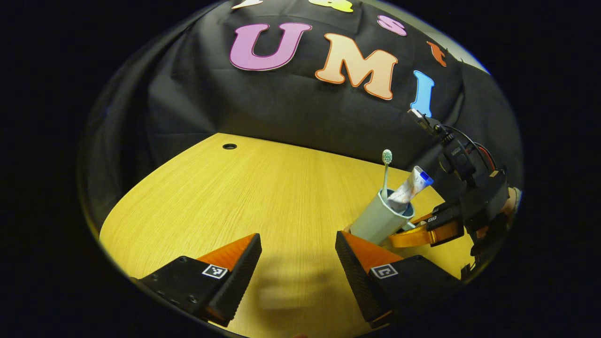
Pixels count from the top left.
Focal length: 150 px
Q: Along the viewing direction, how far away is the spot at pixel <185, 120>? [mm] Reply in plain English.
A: The range from the camera to the spot at pixel <185, 120> is 443 millimeters.
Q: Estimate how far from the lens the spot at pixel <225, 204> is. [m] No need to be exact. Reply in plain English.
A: The depth of the spot at pixel <225, 204> is 0.25 meters.
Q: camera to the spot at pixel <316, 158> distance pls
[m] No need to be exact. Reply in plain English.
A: The camera sees the spot at pixel <316, 158> at a depth of 0.53 meters.
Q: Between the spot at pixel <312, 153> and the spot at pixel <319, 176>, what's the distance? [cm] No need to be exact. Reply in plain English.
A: The vector from the spot at pixel <312, 153> to the spot at pixel <319, 176> has a length of 19 centimeters.
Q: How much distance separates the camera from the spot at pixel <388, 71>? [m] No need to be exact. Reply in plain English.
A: The spot at pixel <388, 71> is at a depth of 0.43 meters.
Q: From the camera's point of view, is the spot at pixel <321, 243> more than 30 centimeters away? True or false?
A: False
